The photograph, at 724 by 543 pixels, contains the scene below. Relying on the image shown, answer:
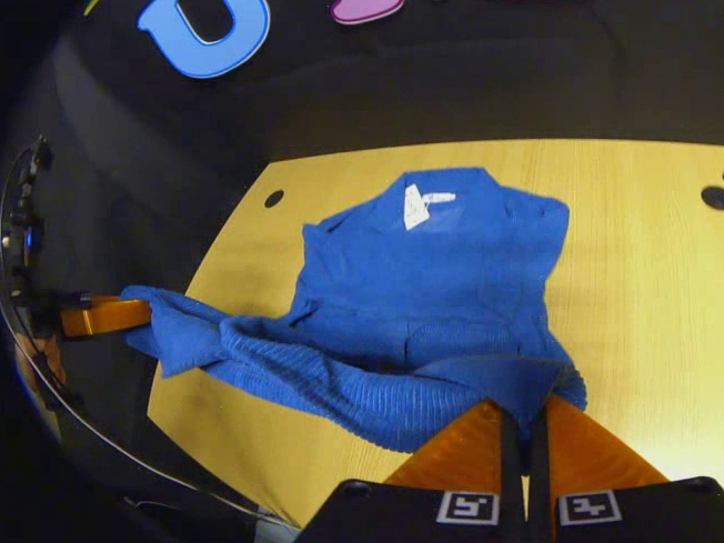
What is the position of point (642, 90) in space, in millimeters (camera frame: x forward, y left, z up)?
(313, -356, 293)

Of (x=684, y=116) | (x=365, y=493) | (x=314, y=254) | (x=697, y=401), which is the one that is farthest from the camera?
(x=314, y=254)

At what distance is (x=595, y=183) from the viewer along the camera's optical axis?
0.41 meters

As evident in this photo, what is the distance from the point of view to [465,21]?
1.104 ft

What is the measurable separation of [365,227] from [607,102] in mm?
438

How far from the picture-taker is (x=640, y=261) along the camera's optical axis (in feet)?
1.06

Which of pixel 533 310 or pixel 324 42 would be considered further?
pixel 324 42

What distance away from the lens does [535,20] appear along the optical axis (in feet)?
0.96

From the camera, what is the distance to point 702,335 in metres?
0.24

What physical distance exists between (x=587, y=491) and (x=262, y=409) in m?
0.49

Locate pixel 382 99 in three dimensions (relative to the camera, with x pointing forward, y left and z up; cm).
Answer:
(54.1, -1.1, 32.4)

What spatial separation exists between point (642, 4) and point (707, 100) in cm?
20.1

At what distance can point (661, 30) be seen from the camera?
0.21 metres

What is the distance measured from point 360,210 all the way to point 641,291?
460 mm

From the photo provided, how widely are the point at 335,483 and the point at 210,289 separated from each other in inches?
21.23

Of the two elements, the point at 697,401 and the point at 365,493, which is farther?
the point at 697,401

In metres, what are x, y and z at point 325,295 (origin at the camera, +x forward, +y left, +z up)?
(0.532, 0.056, -0.041)

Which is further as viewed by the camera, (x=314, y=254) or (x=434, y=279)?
(x=314, y=254)

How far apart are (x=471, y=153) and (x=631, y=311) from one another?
40.6cm

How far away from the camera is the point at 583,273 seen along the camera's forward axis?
0.36 metres

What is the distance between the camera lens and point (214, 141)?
80.7 cm

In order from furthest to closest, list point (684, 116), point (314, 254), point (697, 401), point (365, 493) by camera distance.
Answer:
point (314, 254), point (684, 116), point (697, 401), point (365, 493)

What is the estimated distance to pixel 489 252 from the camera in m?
0.43
